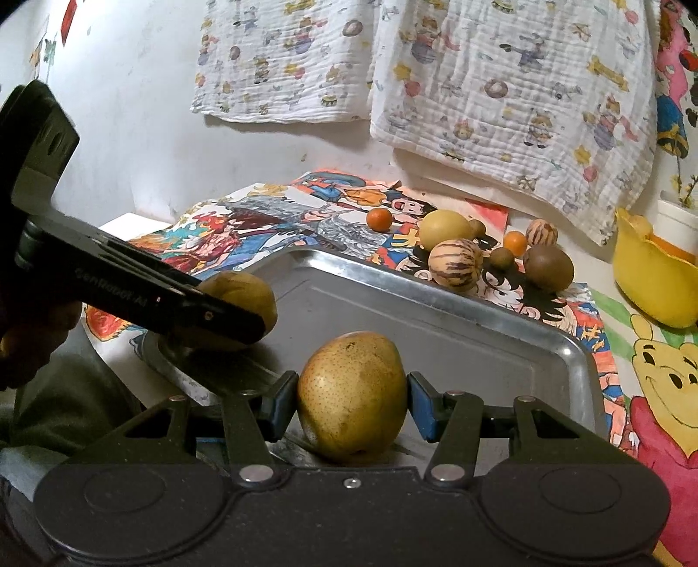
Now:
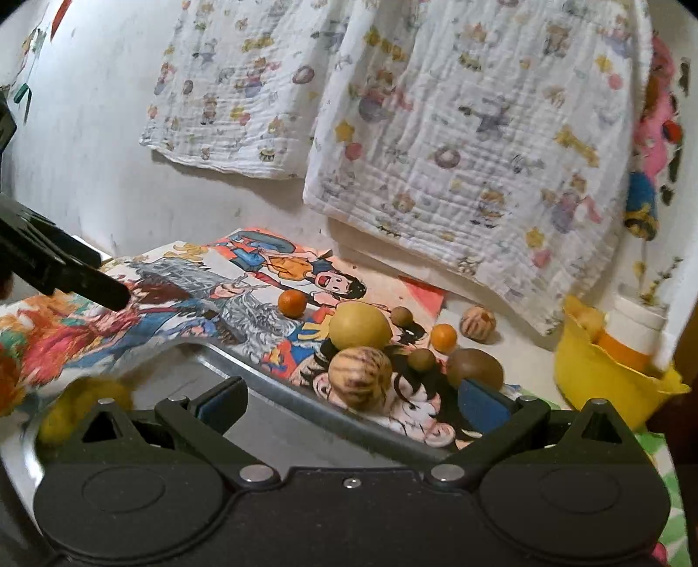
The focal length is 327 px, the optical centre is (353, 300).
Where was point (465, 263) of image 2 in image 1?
[524, 180]
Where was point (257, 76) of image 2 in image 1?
[305, 34]
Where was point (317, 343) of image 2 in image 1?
[409, 249]
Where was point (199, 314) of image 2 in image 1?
[297, 232]
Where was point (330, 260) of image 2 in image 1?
[400, 189]
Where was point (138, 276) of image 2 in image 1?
[229, 210]
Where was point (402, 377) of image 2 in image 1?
[487, 272]
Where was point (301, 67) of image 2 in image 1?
[349, 21]
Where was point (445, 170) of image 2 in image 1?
[496, 100]
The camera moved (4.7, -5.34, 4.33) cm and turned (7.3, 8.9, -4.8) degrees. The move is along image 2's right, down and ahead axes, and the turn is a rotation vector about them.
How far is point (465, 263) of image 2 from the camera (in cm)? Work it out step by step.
In image 1: (524, 180)
Lens distortion: too large to triangulate
Depth: about 44.4 cm
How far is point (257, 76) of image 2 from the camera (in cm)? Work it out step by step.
In image 1: (305, 34)
Lens distortion: too large to triangulate
Depth: about 47.6 cm
